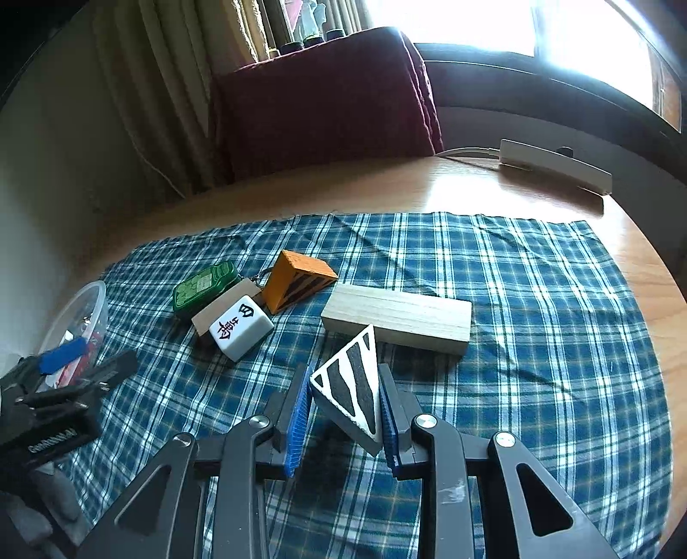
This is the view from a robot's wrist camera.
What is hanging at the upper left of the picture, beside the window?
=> A beige curtain
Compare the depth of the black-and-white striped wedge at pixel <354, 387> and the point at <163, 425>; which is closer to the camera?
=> black-and-white striped wedge at pixel <354, 387>
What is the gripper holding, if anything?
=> It is holding a wedge-shaped block with black and white stripes.
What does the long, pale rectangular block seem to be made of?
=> Wood
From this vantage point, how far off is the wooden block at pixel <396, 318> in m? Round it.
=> 0.15
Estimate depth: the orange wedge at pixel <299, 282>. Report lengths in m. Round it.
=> 0.19
